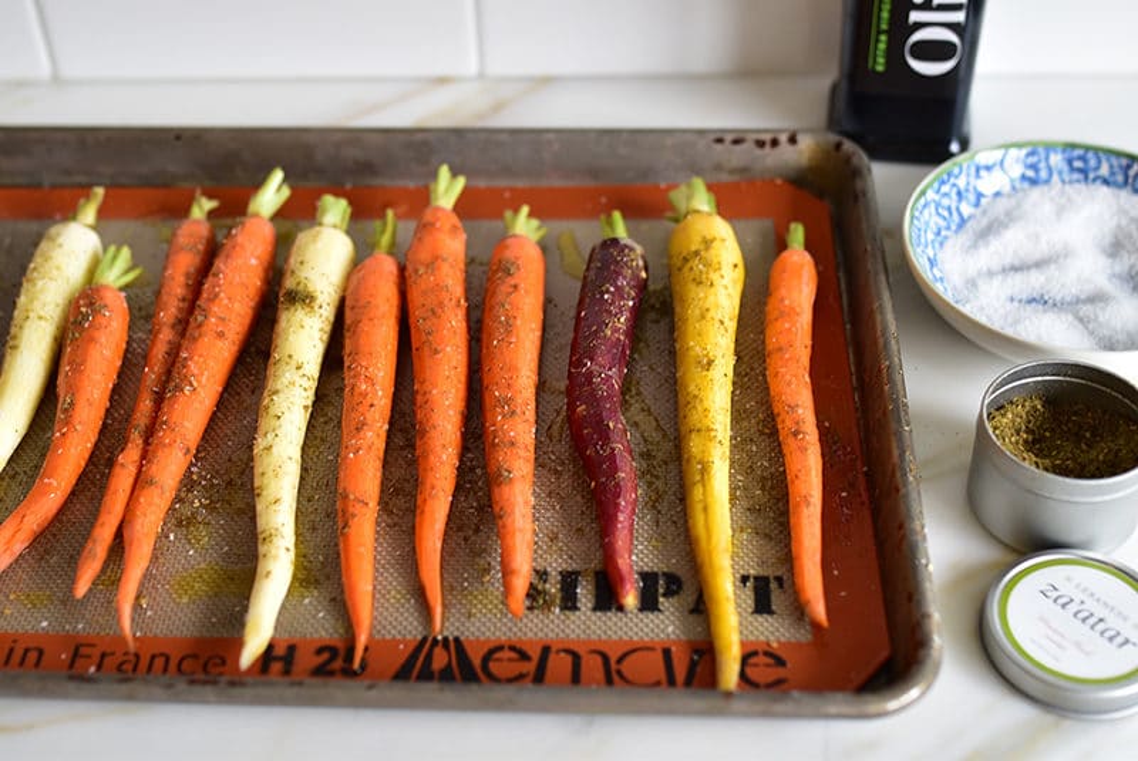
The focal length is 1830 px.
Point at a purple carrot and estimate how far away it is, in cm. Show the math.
Pixel: (606, 389)
Endpoints: (603, 218), (623, 608)
Apparent span = √((623 - 603)² + (608 - 218)²) = 391 px
Real span ≈ 15.9 cm
Distance = focal length · real span / apparent span = 1830 · 15.9 / 391 = 74.4 cm
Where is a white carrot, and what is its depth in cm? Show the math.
Pixel: (290, 404)
Endpoints: (243, 669), (329, 195)
Apparent span = √((329 - 243)² + (669 - 195)²) = 482 px
Real span ≈ 19.8 cm
Distance = focal length · real span / apparent span = 1830 · 19.8 / 482 = 75.2 cm
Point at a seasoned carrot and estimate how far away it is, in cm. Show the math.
Pixel: (706, 400)
Endpoints: (697, 178), (723, 690)
Apparent span = √((723 - 697)² + (690 - 178)²) = 513 px
Real span ≈ 20.9 cm
Distance = focal length · real span / apparent span = 1830 · 20.9 / 513 = 74.6 cm
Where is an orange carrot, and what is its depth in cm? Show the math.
Pixel: (198, 379)
Endpoints: (121, 626), (279, 169)
Apparent span = √((279 - 121)² + (626 - 169)²) = 484 px
Real span ≈ 20.1 cm
Distance = focal length · real span / apparent span = 1830 · 20.1 / 484 = 76.0 cm
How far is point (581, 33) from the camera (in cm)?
90.7
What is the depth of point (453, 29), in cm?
90.9
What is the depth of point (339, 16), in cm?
90.5
